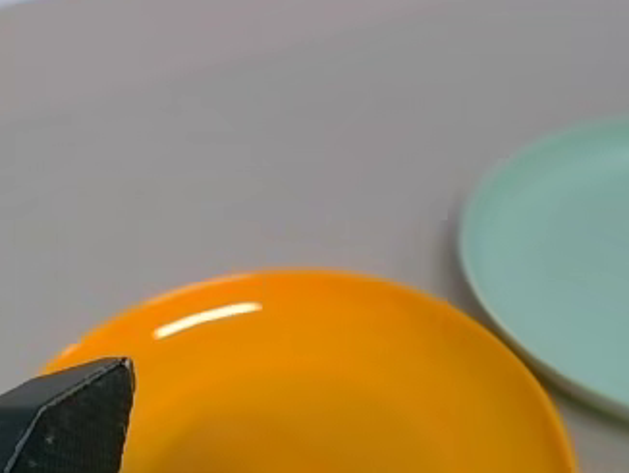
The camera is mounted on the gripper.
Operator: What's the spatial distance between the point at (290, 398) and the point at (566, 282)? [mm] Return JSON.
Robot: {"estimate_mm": 122}
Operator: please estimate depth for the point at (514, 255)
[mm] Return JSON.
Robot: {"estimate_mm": 315}
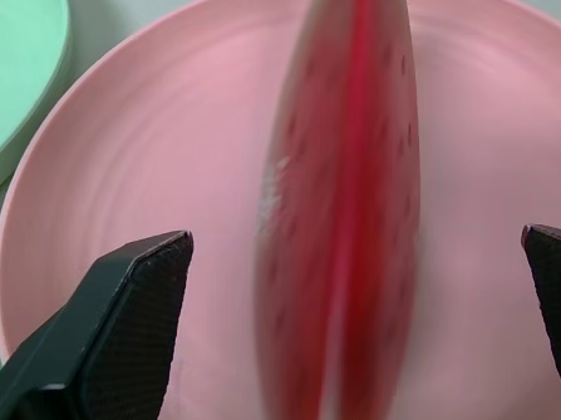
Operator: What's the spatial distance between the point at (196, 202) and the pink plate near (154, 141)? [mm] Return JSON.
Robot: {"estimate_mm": 31}
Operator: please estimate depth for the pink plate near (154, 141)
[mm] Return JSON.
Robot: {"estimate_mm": 187}
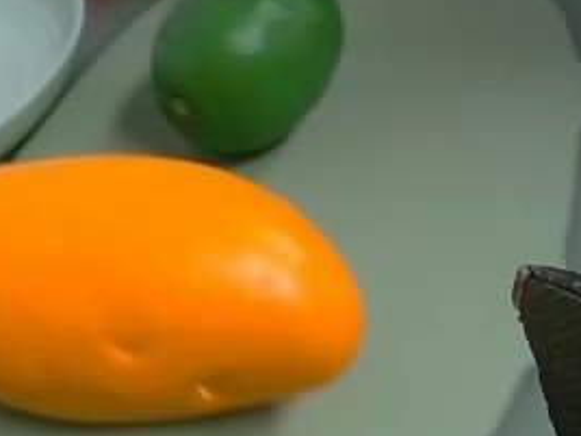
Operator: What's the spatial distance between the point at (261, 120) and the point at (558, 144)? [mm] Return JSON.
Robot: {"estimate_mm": 93}
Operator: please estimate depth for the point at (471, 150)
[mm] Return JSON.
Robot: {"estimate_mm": 273}
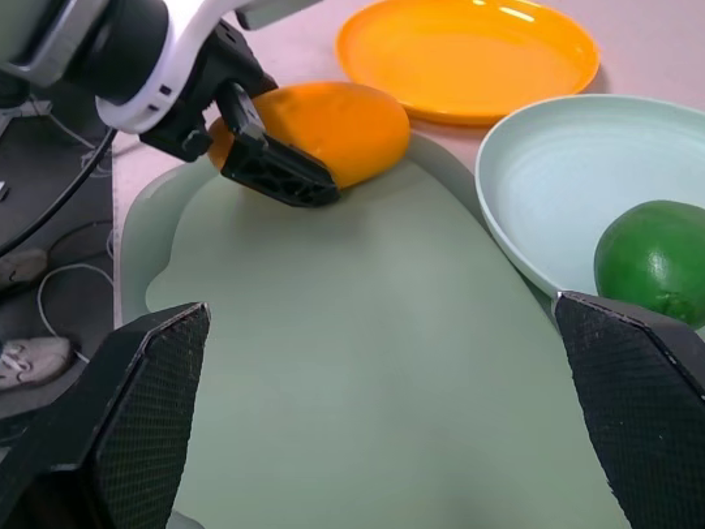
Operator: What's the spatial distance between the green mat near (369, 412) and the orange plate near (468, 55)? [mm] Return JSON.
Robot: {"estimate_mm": 310}
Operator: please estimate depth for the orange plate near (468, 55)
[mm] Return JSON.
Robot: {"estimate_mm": 409}
